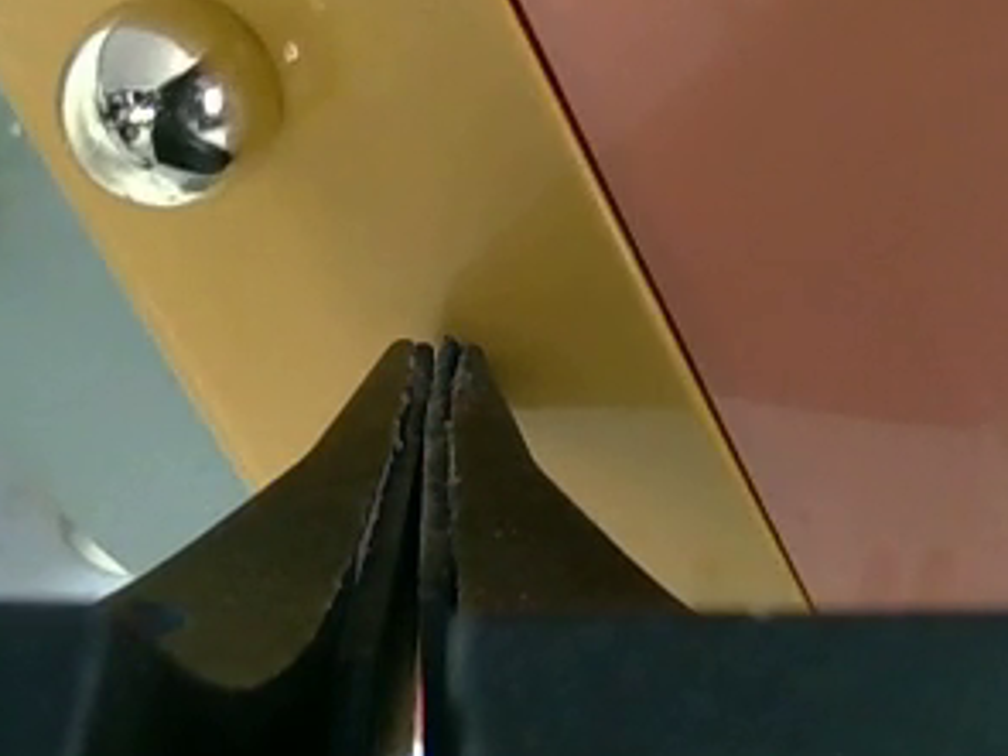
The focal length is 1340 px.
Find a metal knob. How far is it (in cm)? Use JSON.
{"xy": [172, 100], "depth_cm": 13.3}
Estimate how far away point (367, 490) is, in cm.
10.0
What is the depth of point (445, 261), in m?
0.139
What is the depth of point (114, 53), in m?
0.134
